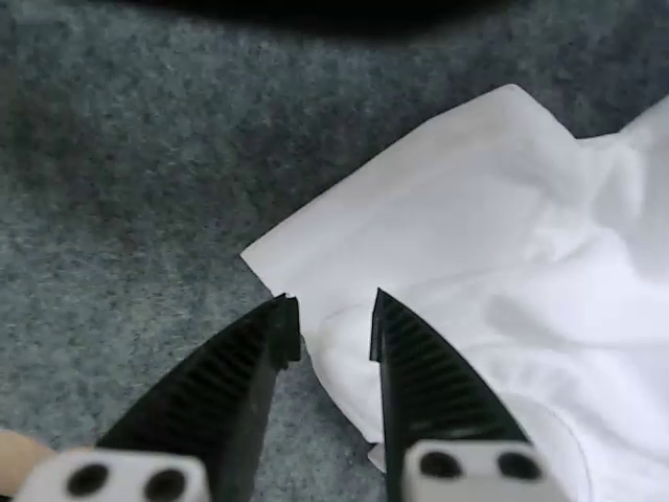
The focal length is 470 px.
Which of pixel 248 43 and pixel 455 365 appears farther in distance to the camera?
pixel 248 43

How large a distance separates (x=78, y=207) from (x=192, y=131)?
4.6 centimetres

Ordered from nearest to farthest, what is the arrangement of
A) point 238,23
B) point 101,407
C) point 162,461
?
point 162,461 < point 238,23 < point 101,407

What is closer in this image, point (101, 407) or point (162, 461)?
point (162, 461)

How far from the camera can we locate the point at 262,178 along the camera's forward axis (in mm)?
161

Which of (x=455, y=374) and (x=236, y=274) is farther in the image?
(x=236, y=274)

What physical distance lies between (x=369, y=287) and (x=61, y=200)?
0.11 meters

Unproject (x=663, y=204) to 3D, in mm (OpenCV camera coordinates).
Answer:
(126, -16, 179)

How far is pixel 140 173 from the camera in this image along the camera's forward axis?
0.512 feet

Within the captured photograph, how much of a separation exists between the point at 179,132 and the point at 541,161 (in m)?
0.12

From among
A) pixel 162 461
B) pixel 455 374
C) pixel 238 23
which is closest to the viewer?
pixel 162 461

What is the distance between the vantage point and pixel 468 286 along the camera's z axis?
182 mm

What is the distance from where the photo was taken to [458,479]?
7.3 centimetres

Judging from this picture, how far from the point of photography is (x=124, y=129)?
0.15 m

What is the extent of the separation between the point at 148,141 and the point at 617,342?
197 mm

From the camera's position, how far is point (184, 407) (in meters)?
0.09

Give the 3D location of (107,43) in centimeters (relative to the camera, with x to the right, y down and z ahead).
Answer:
(-6.7, -6.1, 14.4)

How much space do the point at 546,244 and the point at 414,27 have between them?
0.300ft

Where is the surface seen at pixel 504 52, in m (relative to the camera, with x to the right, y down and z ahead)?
(0.058, -0.064, 0.157)

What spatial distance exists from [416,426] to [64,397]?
14.6cm

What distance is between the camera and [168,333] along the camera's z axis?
172mm

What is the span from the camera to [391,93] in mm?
157

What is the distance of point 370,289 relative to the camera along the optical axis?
177 mm
